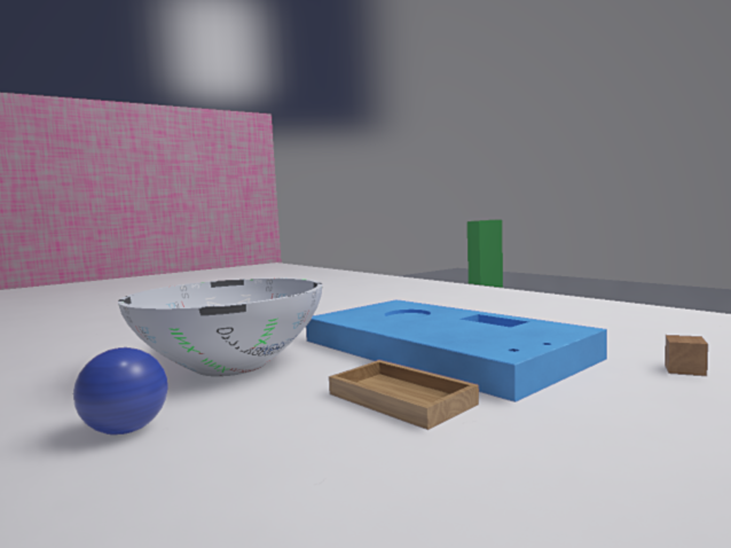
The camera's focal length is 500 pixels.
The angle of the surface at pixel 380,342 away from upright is 0°.
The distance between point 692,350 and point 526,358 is 105 millimetres.
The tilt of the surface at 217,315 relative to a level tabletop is 78°.
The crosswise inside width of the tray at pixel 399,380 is 36 millimetres.
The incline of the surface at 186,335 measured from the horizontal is 60°.
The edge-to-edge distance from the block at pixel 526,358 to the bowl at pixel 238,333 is 20 millimetres.
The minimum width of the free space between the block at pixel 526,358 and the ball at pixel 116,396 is 142 millimetres.
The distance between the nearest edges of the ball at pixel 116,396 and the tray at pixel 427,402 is 87 millimetres.
